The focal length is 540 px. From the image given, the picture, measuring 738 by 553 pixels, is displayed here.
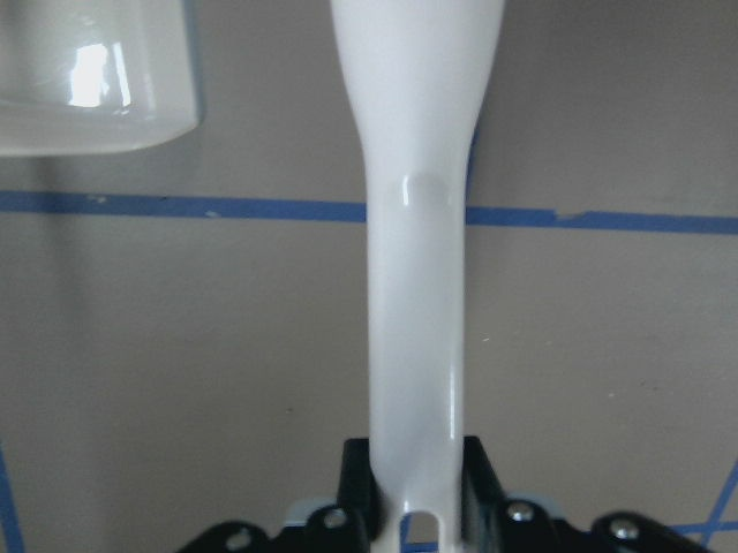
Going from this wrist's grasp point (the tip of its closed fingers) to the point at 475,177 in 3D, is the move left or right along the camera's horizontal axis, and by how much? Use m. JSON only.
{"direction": "right", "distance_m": 0.040}

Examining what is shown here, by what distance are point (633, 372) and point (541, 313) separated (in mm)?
80

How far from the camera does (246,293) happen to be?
0.896 ft

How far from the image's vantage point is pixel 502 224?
10.88 inches

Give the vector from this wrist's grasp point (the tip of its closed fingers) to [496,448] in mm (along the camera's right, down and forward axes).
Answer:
(67, 50, 179)

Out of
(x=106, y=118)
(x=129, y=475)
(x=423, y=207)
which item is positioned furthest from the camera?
(x=129, y=475)

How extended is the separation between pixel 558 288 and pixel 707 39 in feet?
0.45

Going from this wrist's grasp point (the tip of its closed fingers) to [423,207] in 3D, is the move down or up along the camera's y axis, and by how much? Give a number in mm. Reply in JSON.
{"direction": "up", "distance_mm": 73}

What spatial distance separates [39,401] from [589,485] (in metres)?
0.34

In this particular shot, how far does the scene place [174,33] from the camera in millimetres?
221

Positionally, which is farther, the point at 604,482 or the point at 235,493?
the point at 604,482

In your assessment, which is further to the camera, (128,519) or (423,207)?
(128,519)

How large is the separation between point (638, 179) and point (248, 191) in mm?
197

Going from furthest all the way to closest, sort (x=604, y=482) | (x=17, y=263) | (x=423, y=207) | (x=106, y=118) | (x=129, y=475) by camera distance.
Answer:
(x=604, y=482)
(x=129, y=475)
(x=17, y=263)
(x=106, y=118)
(x=423, y=207)

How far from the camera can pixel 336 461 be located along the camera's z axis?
32.6 cm

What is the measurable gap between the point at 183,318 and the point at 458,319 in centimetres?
19.0

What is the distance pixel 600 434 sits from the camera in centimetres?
34.7

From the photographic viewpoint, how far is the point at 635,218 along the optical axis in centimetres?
28.5

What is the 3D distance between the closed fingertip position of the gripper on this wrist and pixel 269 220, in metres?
0.14

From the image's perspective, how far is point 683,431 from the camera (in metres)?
0.36

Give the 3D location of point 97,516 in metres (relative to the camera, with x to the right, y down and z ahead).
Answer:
(-0.164, 0.143, 0.319)

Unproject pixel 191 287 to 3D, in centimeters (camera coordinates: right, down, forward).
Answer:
(-8.9, 0.5, 26.8)

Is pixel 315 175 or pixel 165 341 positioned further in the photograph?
pixel 165 341

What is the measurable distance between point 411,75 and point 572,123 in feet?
0.58

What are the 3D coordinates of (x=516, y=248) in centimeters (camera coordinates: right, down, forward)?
(7.7, -1.6, 28.3)

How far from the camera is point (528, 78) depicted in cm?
24.8

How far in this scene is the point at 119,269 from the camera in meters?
0.26
